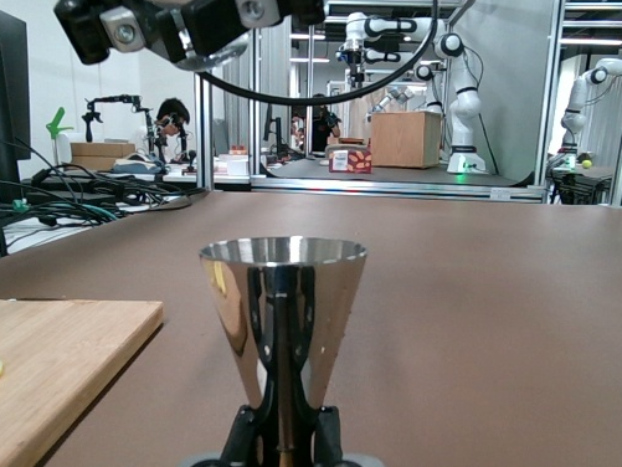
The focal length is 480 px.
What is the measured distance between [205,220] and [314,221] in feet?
0.72

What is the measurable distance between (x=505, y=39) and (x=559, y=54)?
703mm

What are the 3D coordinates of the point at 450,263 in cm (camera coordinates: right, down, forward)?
(19.1, 4.2, 65.7)

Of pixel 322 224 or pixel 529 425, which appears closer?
pixel 529 425

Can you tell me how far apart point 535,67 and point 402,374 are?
2147 millimetres

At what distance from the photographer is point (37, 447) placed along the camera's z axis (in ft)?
0.76

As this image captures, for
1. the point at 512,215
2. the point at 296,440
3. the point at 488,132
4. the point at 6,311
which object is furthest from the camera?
the point at 488,132

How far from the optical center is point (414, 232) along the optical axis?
0.88 metres

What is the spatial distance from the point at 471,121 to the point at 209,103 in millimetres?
1604

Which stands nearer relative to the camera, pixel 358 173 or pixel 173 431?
pixel 173 431

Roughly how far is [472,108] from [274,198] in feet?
5.21

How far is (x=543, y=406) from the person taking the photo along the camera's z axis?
0.29 metres

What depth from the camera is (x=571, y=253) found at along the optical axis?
727 millimetres

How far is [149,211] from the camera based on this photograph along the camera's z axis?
106.2 cm

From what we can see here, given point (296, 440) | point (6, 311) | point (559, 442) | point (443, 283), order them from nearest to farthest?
point (296, 440)
point (559, 442)
point (6, 311)
point (443, 283)

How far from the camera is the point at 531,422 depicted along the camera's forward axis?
277mm

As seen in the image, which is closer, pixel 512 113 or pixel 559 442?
pixel 559 442

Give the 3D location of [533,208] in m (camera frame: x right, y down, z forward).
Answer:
(0.588, -0.067, 1.263)

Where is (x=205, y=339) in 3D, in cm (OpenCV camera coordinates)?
(-8.5, 8.6, 38.6)

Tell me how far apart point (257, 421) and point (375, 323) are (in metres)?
0.30

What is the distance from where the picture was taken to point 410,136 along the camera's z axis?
288.3 centimetres

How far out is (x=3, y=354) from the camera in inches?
12.25

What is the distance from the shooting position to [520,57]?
228.6 cm
